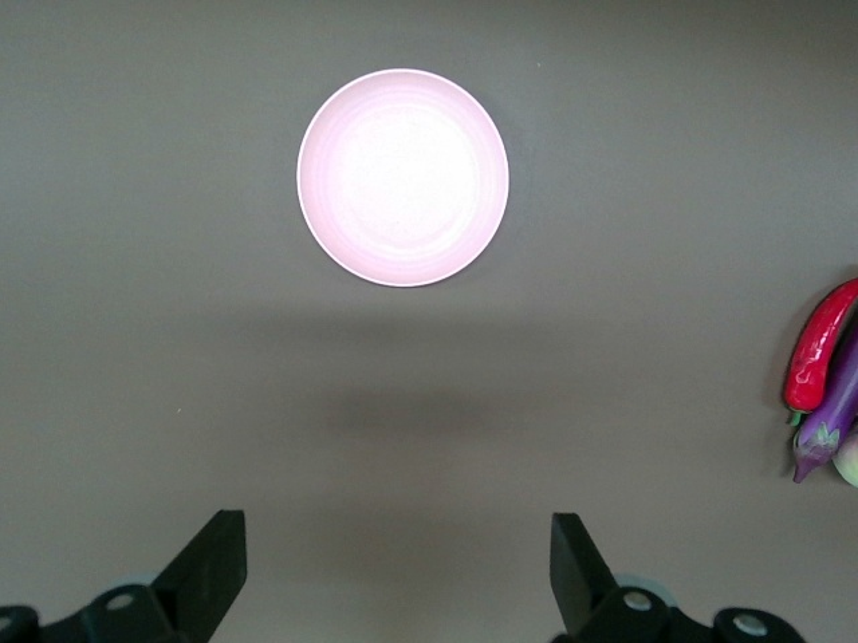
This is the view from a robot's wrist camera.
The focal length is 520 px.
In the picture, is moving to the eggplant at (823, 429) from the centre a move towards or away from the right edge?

towards

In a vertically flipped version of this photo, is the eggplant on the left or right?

right

